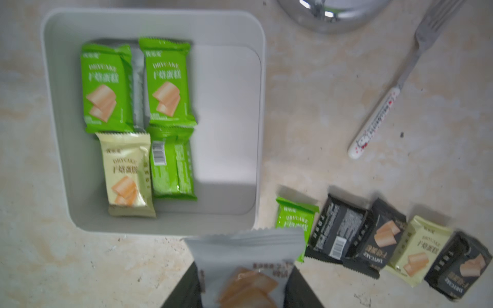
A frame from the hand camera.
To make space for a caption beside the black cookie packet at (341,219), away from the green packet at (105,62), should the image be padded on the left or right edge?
Right.
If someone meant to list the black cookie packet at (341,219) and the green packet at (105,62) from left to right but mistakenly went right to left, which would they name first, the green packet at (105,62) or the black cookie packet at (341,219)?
The black cookie packet.
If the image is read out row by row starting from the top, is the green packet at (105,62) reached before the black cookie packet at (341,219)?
Yes.
